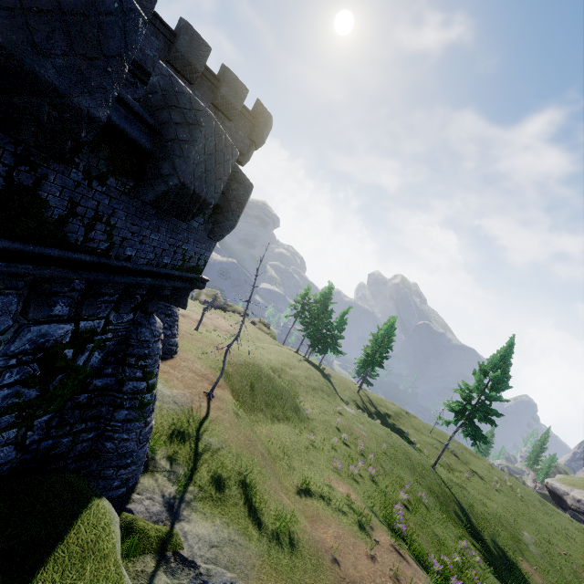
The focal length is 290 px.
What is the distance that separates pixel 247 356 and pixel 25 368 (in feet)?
63.1

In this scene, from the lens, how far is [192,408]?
13547mm

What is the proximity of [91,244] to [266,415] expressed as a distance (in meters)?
17.7

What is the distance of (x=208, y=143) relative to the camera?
5.18 meters

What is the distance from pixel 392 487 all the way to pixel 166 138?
79.8ft

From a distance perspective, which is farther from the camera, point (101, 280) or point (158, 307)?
point (158, 307)

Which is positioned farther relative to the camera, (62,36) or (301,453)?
(301,453)

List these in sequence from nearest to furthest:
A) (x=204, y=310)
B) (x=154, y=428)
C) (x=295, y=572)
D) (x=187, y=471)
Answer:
(x=295, y=572), (x=187, y=471), (x=154, y=428), (x=204, y=310)

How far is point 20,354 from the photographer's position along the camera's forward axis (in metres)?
5.16

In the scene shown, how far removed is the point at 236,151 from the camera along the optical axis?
6.12 metres

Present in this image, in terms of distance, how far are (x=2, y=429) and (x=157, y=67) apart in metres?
7.26

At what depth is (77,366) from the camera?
6566 millimetres

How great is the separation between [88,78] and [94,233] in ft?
8.06

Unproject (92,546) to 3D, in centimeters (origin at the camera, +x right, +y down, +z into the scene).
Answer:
(-398, 508, 583)

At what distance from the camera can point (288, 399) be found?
2342 centimetres

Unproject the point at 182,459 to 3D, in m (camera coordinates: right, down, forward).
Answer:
(-4.01, 6.10, 10.64)

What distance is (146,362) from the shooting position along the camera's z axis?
26.5 feet

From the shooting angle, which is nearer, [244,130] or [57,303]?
[57,303]

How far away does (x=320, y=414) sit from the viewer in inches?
1017

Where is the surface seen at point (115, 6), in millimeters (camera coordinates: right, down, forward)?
(-1772, -2861, 2930)

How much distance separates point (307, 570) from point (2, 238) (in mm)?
12001

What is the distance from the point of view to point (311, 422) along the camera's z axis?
23562 millimetres

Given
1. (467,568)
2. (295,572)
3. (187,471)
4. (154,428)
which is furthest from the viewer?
(467,568)
